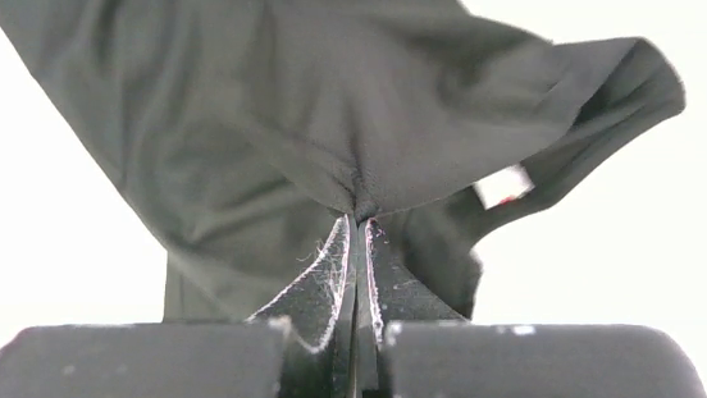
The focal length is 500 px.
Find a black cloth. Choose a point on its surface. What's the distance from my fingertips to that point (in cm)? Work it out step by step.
Where the fingertips would meet: pixel (358, 232), depth ~ 14.9 cm
Black cloth: pixel (235, 23), depth ~ 30.8 cm
Ahead = object depth - fingertip depth = 30.8 - 14.9 = 15.9 cm
Right of the fingertips ~ -7.8 cm
Down from the fingertips ~ -10.6 cm
Distance = sqrt(ahead**2 + right**2 + down**2) = sqrt(15.9**2 + (-7.8)**2 + (-10.6)**2) = 20.6 cm
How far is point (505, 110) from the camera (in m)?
0.27
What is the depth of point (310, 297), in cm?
8.9
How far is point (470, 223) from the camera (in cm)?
29.2
